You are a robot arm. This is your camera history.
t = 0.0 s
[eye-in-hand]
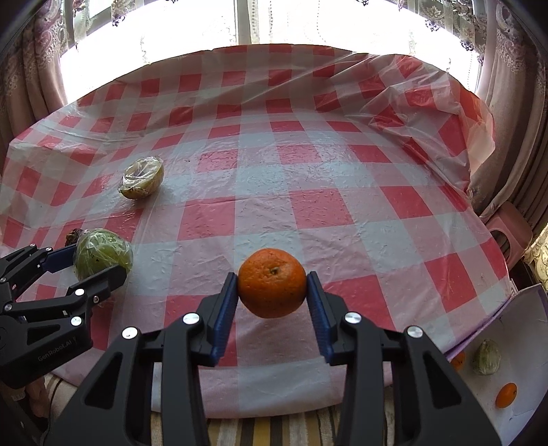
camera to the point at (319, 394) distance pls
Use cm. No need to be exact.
Estimated at 10 cm.

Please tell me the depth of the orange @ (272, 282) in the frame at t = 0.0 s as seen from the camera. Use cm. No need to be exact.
10 cm or so.

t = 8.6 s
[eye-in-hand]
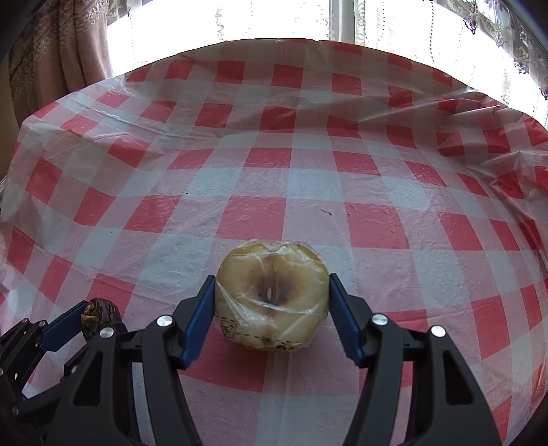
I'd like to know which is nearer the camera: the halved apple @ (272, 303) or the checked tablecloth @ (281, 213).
The halved apple is closest.

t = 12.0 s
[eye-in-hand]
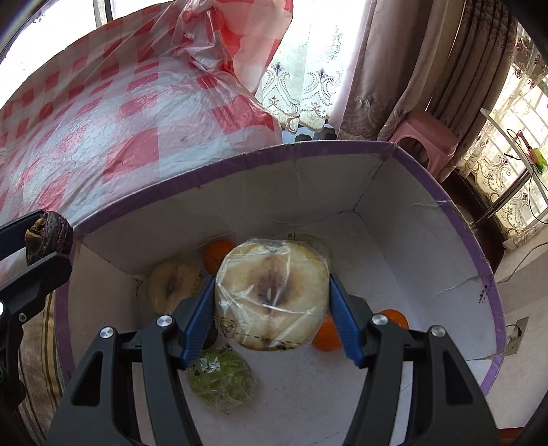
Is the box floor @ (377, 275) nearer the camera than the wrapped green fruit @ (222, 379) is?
no

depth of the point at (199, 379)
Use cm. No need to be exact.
Around 13 cm.

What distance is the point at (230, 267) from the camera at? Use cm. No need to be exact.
Roughly 11 cm from the viewpoint.

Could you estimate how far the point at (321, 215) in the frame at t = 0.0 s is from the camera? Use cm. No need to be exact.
20 cm or so.

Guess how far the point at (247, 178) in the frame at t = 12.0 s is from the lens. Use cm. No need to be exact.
The depth is 16 cm.

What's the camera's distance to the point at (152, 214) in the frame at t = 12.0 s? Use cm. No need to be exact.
Roughly 14 cm from the viewpoint.

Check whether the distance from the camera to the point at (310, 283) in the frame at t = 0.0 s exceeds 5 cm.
yes

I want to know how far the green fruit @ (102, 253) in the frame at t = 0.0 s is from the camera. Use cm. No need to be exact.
Looks like 12 cm.

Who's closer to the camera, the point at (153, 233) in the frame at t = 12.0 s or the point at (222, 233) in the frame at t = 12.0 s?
Going with the point at (153, 233) in the frame at t = 12.0 s.

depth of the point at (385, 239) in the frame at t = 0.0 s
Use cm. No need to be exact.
Roughly 18 cm from the viewpoint.

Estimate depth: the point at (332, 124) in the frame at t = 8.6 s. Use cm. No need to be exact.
About 33 cm from the camera.

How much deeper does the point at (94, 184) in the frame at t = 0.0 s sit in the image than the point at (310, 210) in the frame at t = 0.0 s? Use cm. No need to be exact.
The point at (94, 184) in the frame at t = 0.0 s sits 6 cm further back.

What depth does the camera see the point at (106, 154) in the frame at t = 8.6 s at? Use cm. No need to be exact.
About 23 cm.

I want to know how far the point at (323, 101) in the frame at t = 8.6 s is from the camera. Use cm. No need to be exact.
About 32 cm from the camera.

